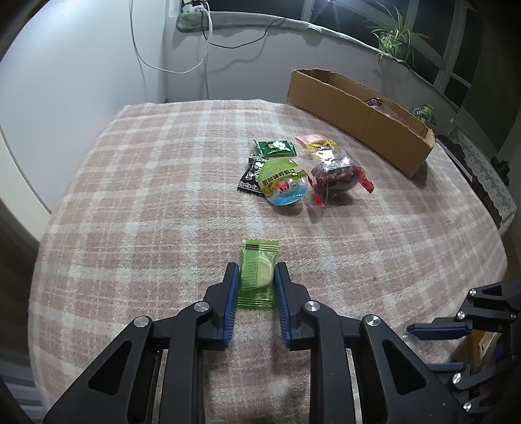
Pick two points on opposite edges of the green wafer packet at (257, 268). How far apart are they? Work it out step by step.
True size ~ 4.6 cm
Endpoints: (256, 309), (259, 239)
Apparent size = sqrt((259 - 256)**2 + (309 - 239)**2) = 70 px
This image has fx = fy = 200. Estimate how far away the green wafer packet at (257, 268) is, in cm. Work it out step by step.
Depth = focal length * true size / apparent size = 200 * 4.6 / 70 = 13.1 cm
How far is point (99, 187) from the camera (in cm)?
15.2
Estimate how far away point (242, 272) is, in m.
0.12
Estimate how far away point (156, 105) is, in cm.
25.8
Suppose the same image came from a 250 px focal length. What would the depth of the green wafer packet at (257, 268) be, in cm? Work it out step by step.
Depth = focal length * true size / apparent size = 250 * 4.6 / 70 = 16.4 cm
